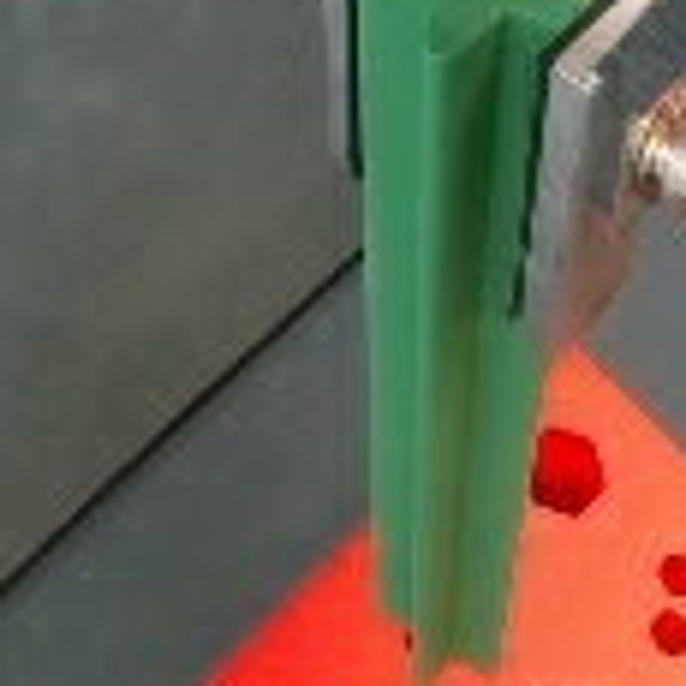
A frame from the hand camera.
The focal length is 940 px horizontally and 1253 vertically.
From the viewpoint of this photo, the spot at column 480, row 348 is 16.1 centimetres away.
The camera depth at the spot at column 8, row 563 is 43.2 centimetres.
The camera's distance to the spot at column 116, row 128 comes out to 46.3 centimetres.
From the viewpoint of this photo, the spot at column 235, row 343 is 49.3 centimetres away.
The estimated distance from the spot at column 116, row 653 to the spot at column 271, row 205 is 19.3 centimetres.
Relative to the camera, the spot at column 271, row 205 sits at a depth of 50.8 centimetres.
In camera coordinates, the spot at column 146, row 199 has a depth of 47.0 centimetres.
The range from the camera to the spot at column 116, row 653 is 41.6 centimetres.
